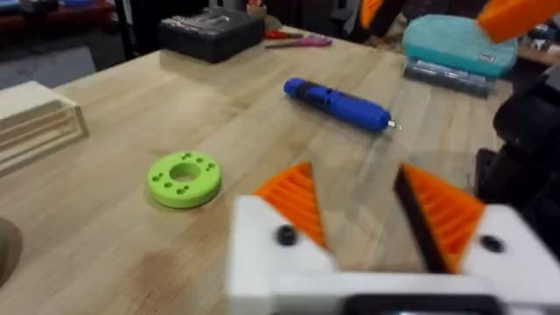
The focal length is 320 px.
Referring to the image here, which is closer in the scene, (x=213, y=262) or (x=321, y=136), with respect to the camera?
(x=213, y=262)

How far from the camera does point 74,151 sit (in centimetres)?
44.0

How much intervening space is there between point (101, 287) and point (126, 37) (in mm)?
2763

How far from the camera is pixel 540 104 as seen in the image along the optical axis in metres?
0.330

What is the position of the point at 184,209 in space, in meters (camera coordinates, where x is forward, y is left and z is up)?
(0.376, 0.110, -0.058)

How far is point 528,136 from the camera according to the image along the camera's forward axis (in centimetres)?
33.5

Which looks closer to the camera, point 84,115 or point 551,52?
point 84,115

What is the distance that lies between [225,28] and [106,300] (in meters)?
0.623

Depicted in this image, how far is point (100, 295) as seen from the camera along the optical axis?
0.287m

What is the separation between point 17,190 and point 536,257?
1.572ft

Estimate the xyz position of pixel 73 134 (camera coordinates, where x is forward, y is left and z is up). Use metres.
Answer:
(0.456, 0.291, 0.038)

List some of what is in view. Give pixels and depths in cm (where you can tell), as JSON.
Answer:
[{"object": "blue screwdriver", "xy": [337, 103], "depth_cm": 55.1}, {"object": "lime-green ring", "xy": [183, 178]}]

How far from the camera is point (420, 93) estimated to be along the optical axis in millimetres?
704

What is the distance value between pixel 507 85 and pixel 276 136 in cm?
64.4

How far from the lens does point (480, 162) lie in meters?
0.481

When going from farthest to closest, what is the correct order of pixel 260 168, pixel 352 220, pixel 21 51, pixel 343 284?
pixel 21 51
pixel 260 168
pixel 352 220
pixel 343 284

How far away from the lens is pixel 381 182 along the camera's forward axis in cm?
44.9

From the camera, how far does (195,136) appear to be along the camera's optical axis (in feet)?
1.618
